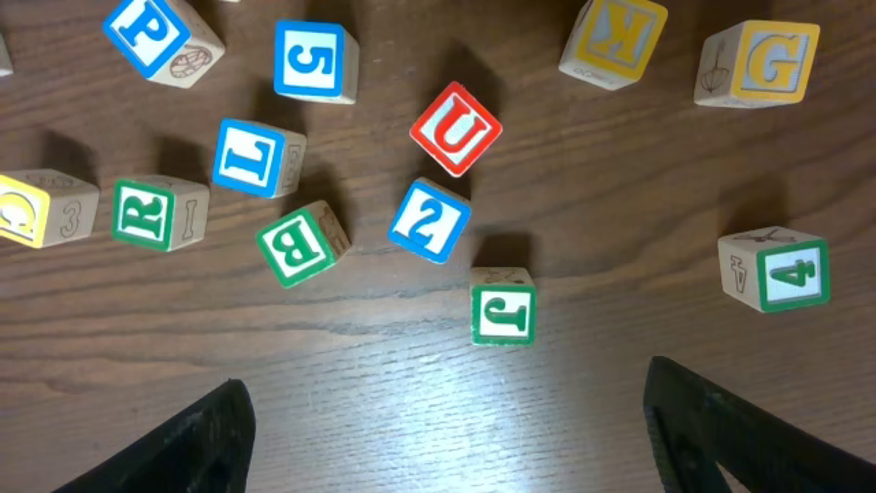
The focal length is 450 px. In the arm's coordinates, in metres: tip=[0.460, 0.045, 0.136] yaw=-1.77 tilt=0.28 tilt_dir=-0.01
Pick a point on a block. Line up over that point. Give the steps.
Block: at (758, 55)
Where the gripper would land: (449, 268)
Gap right in the image ≈ 0.125 m
Gap up in the image ≈ 0.099 m
Image right, in the arm's axes = (cos(yaw), sin(yaw)) = (cos(-1.77), sin(-1.77)) = (-0.198, -0.980)
Image up, in the arm's axes = (-sin(yaw), cos(yaw)) = (0.980, -0.198)
Move = gap right × image right + gap up × image up = 0.125 × (-0.198, -0.980) + 0.099 × (0.980, -0.198) = (0.072, -0.142) m
Target = tip + move = (0.460, 0.045) + (0.072, -0.142) = (0.532, -0.097) m
Length of the move = √(0.072² + (-0.142)²) = 0.159 m
Lined up before the move (within 0.02 m)? 0.159 ≥ 0.02, so no
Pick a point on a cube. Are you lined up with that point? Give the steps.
Cube: at (619, 25)
Where the gripper would land: (449, 268)
Gap right in the image ≈ 0.069 m
Gap up in the image ≈ 0.110 m
Image right, in the arm's axes = (cos(yaw), sin(yaw)) = (cos(-1.77), sin(-1.77)) = (-0.198, -0.980)
Image up, in the arm's axes = (-sin(yaw), cos(yaw)) = (0.980, -0.198)
Move = gap right × image right + gap up × image up = 0.069 × (-0.198, -0.980) + 0.110 × (0.980, -0.198) = (0.094, -0.089) m
Target = tip + move = (0.460, 0.045) + (0.094, -0.089) = (0.554, -0.044) m
Length of the move = √(0.094² + (-0.089)²) = 0.129 m
Lined up (within 0.02 m)? 0.129 ≥ 0.02, so no
